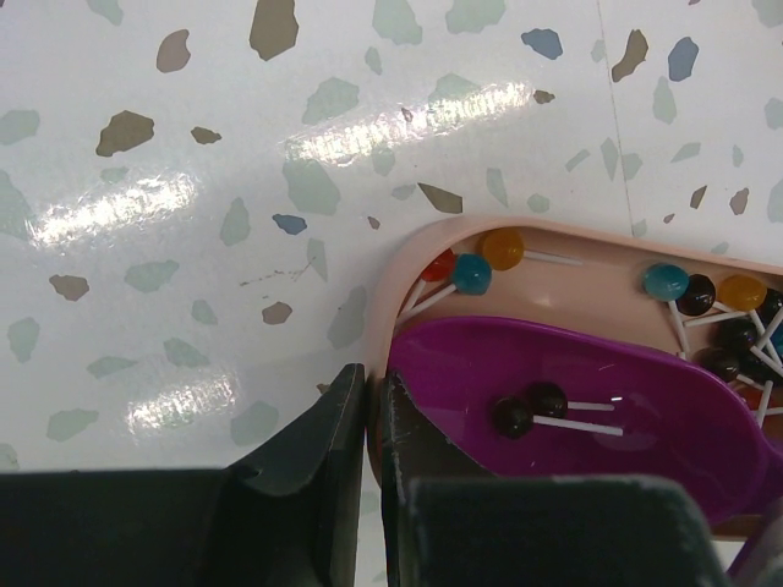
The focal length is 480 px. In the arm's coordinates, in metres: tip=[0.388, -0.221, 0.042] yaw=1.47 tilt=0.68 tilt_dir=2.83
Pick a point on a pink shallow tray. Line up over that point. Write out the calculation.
Pink shallow tray: at (596, 299)
Spot straight below the gripper: (363, 349)
Error right in the image ≈ 0.090 m
Error up in the image ≈ 0.018 m
Image right, in the arm's axes = (cos(yaw), sin(yaw)) = (cos(1.47), sin(1.47)) = (0.101, 0.995)
Image up, in the arm's axes = (-sin(yaw), cos(yaw)) = (-0.995, 0.101)
Move = error right · image right + error up · image up = 0.090 · (0.101, 0.995) + 0.018 · (-0.995, 0.101) = (-0.009, 0.091) m
Goal = tip + move = (0.388, -0.221) + (-0.009, 0.091) = (0.379, -0.130) m
Distance to move = √((-0.009)² + 0.091²) = 0.091 m
Lined up before the move (within 0.02 m)? 0.091 ≥ 0.02, so no
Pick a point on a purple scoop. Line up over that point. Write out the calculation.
Purple scoop: at (691, 433)
Spot straight below the gripper: (363, 349)
Error right in the image ≈ 0.104 m
Error up in the image ≈ -0.021 m
Image right, in the arm's axes = (cos(yaw), sin(yaw)) = (cos(1.47), sin(1.47)) = (0.101, 0.995)
Image up, in the arm's axes = (-sin(yaw), cos(yaw)) = (-0.995, 0.101)
Move = error right · image right + error up · image up = 0.104 · (0.101, 0.995) + (-0.021) · (-0.995, 0.101) = (0.031, 0.101) m
Goal = tip + move = (0.388, -0.221) + (0.031, 0.101) = (0.419, -0.120) m
Distance to move = √(0.031² + 0.101²) = 0.106 m
Lined up before the move (within 0.02 m)? 0.106 ≥ 0.02, so no
